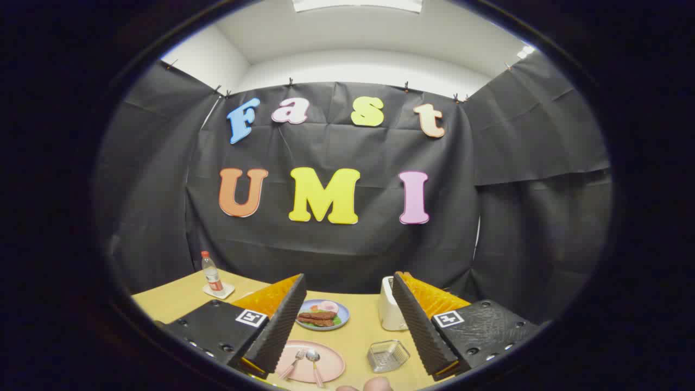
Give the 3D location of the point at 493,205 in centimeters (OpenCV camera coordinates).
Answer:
(72.3, 4.3, 67.4)

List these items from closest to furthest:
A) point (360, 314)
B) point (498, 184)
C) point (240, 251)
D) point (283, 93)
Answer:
point (360, 314)
point (498, 184)
point (240, 251)
point (283, 93)

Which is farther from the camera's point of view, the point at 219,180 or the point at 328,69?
the point at 328,69

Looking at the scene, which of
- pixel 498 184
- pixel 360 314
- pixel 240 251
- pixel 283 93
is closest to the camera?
pixel 360 314

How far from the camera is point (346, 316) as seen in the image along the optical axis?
471 mm

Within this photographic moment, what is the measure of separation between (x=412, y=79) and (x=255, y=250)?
1.61m

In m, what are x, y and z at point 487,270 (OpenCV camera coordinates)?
(0.702, 0.432, 0.616)

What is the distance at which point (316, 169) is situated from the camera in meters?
0.84

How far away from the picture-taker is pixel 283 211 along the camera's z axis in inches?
31.98

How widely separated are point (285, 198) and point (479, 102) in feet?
4.26

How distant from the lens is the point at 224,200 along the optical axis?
0.79m

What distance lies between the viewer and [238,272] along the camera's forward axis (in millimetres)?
750

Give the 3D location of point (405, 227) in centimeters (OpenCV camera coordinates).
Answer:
(25.9, 16.2, 81.5)

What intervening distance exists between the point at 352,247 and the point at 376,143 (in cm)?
61.1

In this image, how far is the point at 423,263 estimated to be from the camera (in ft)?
2.62

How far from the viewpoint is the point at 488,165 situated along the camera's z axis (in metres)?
0.70

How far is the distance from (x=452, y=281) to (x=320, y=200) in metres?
0.89

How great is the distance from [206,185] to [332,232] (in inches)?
32.22

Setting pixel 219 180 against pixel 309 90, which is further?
pixel 309 90

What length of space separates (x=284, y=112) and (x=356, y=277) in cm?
111.2

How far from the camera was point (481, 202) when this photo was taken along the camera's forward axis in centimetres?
76.9

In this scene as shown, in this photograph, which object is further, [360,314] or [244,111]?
[244,111]

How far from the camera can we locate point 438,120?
862 millimetres
